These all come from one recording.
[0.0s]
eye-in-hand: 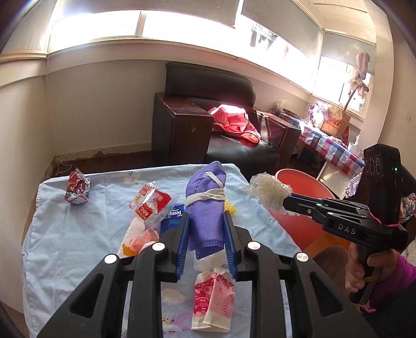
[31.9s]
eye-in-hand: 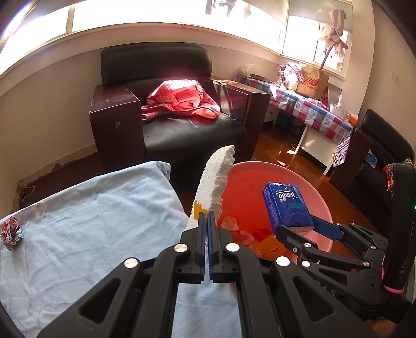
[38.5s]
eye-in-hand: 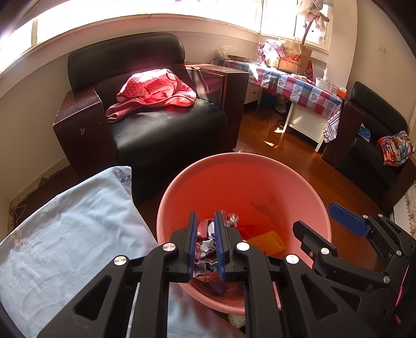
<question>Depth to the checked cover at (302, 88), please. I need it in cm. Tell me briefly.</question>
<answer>Approximately 93.0 centimeters.</answer>
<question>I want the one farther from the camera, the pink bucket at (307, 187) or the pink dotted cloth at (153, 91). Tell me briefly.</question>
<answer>The pink dotted cloth is farther.</answer>
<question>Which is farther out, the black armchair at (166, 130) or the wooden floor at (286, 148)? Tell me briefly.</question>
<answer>The wooden floor, by depth.</answer>
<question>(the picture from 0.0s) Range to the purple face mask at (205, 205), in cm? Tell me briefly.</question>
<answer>Its depth is about 12.7 centimeters.</answer>
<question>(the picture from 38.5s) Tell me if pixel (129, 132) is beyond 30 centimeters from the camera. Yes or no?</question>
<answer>Yes.</answer>
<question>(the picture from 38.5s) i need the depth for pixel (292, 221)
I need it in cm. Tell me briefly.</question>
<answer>Its depth is about 23.8 centimeters.</answer>
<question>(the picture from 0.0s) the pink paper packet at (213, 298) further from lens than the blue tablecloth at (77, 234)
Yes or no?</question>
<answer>No.</answer>
